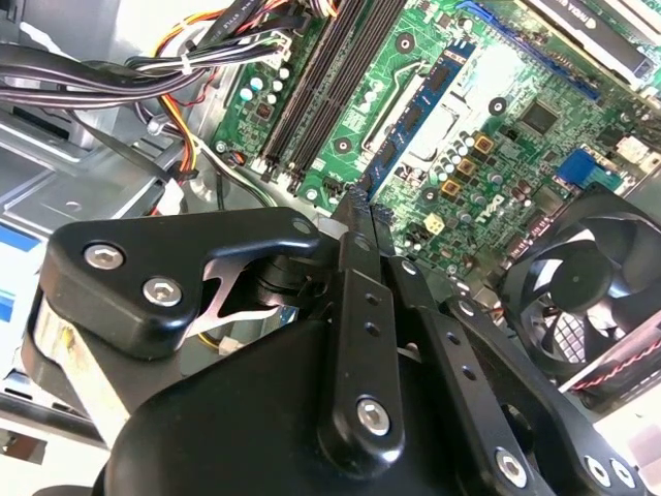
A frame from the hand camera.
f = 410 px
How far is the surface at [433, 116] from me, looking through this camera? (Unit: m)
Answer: 0.268
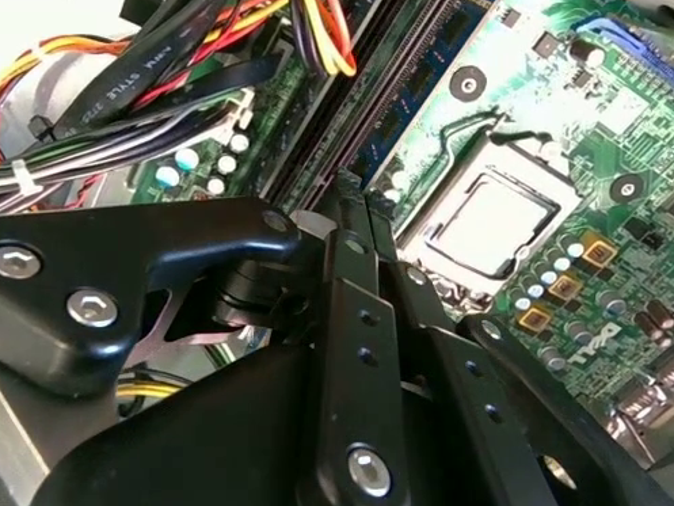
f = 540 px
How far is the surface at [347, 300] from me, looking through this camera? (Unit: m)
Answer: 0.095
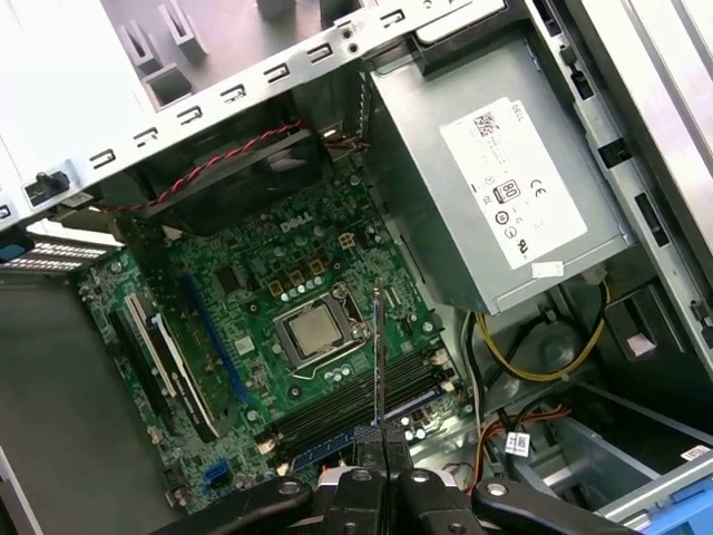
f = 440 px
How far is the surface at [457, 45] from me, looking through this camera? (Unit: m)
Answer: 0.208
